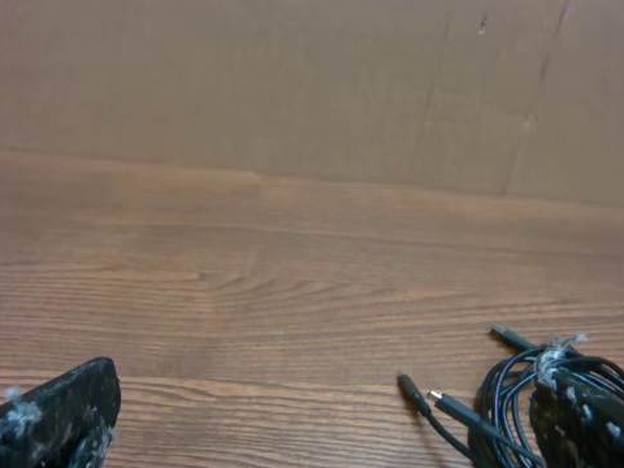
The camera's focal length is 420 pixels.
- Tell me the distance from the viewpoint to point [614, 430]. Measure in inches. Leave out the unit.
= 2.6
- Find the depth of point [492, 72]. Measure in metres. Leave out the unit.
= 0.547
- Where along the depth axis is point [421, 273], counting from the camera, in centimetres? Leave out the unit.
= 42.7
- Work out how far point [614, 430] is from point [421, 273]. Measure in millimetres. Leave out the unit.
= 366
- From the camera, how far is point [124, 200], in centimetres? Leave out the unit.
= 50.5
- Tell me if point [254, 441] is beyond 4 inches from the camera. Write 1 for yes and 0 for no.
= 1
